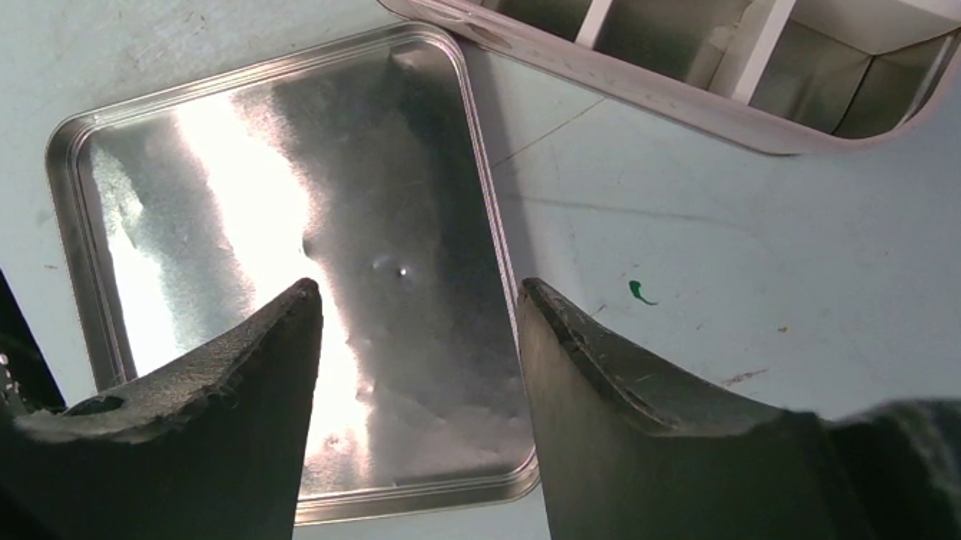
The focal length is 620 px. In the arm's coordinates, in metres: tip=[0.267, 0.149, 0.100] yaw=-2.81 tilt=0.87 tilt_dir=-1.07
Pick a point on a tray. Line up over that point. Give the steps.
Tray: pixel (290, 169)
Where the gripper would land: (466, 254)
Offset right in the picture ≈ -0.072 m
Offset up in the picture ≈ 0.034 m
Picture right, in the arm's axes = (cos(yaw), sin(yaw)) = (cos(-2.81), sin(-2.81)) = (-0.946, -0.326)
Picture up, in the arm's axes = (-sin(yaw), cos(yaw)) = (0.326, -0.946)
Move = offset right · picture right + offset up · picture up = -0.072 · (-0.946, -0.326) + 0.034 · (0.326, -0.946) = (0.079, -0.009) m
Goal = tip + move = (0.267, 0.149) + (0.079, -0.009) = (0.346, 0.140) m
Distance to move = √(0.079² + (-0.009)²) = 0.080 m
Already lined up (within 0.02 m)? 0.080 ≥ 0.02, so no
